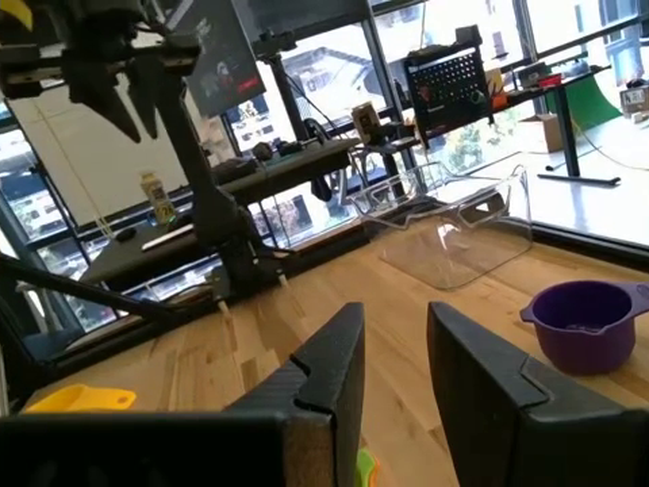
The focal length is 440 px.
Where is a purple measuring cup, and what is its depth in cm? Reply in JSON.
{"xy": [583, 313], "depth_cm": 36.6}
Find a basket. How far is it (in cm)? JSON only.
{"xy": [445, 221], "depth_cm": 71.2}
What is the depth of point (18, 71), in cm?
37.1
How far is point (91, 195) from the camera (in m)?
2.759
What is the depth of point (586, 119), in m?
3.811
